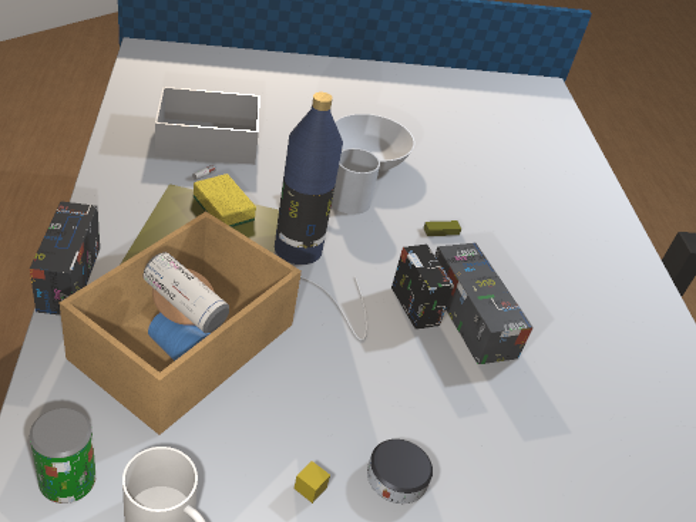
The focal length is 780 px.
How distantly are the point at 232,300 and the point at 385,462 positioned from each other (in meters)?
0.387

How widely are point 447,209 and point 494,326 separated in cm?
39.8

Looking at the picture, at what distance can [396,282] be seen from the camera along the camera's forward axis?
4.425ft

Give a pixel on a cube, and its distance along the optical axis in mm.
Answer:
(312,481), 1016 mm

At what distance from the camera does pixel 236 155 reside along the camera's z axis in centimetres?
156.7

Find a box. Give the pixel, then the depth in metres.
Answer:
(64,256), 1.158 metres

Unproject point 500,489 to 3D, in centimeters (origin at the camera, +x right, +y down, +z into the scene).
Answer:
(20.9, 31.6, 109.8)

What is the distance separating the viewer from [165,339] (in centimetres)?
112.7

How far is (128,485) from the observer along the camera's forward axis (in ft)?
3.089

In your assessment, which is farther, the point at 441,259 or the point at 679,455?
the point at 441,259

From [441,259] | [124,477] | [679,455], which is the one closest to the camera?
[124,477]

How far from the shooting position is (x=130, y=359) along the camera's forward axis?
3.295 feet

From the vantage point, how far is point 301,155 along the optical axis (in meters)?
1.232

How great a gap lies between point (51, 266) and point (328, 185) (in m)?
0.456

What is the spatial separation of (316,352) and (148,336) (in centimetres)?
26.5

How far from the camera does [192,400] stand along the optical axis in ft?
3.591

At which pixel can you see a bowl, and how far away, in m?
(376, 137), 1.694 m

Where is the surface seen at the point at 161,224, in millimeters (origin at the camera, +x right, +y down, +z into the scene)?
(-340, -68, 1398)

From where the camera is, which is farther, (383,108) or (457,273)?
(383,108)

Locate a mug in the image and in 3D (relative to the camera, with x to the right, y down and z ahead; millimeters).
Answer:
(355, 185), at (13, -141, 1467)

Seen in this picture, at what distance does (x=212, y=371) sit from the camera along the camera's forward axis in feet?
3.618
